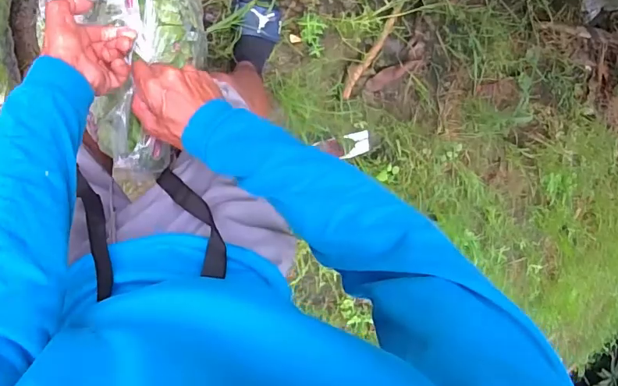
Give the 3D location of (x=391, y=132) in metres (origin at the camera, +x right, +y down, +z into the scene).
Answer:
(0.247, -0.174, 1.378)

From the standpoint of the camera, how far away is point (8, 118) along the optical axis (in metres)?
0.339

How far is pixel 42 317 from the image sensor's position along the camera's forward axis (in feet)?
0.941

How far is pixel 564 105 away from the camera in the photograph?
165.6 cm

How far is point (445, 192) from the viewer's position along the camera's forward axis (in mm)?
1581

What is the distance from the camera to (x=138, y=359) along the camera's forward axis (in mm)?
259

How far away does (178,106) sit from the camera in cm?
47.7

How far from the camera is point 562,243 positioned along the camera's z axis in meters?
2.033

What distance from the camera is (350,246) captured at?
36.2 cm

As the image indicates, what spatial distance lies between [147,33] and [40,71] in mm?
166

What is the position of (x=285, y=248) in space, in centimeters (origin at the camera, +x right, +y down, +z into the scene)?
(-2.7, 6.3, 55.3)

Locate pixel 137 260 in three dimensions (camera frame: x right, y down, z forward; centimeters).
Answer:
(-18.1, 7.2, 48.0)

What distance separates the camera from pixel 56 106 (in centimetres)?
36.5
